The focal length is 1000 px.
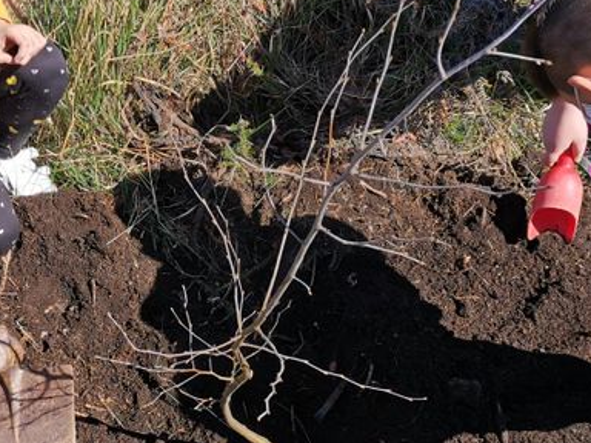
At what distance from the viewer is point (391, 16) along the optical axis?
10.5ft

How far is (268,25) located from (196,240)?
0.83m

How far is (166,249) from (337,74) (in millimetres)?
879

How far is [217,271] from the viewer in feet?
9.12

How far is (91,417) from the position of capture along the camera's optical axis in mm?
2472

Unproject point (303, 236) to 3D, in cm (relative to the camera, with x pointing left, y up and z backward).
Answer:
(-2, -4, -280)

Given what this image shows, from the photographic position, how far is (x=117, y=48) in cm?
301

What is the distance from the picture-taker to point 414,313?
2.67 metres

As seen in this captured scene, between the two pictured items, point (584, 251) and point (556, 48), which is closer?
point (556, 48)

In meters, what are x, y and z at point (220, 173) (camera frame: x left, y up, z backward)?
(0.22, 0.14, -2.95)

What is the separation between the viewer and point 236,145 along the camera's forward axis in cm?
304

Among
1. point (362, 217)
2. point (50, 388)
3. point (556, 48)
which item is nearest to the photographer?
point (556, 48)

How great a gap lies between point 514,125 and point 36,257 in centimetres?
150

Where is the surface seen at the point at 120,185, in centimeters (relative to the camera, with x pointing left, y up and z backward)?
(51, 11, -290)

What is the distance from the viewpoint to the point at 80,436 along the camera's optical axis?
8.02 ft

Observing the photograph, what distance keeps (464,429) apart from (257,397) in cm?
52

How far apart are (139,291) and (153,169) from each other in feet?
1.40

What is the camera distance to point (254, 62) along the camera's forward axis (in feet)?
10.4

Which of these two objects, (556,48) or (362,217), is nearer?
(556,48)

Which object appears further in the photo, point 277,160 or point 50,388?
point 277,160

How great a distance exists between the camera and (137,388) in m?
2.52

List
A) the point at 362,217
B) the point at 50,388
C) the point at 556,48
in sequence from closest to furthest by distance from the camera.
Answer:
the point at 556,48 < the point at 50,388 < the point at 362,217

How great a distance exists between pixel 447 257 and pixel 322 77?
2.58 feet
